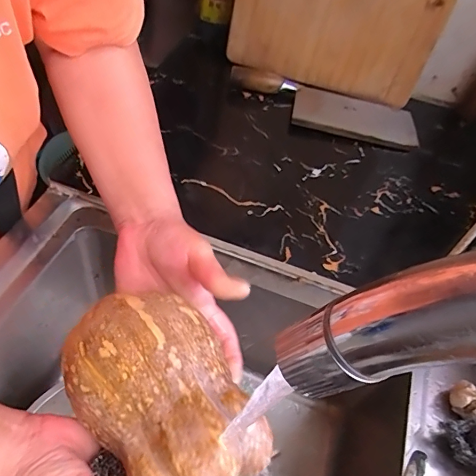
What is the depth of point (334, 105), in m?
0.629
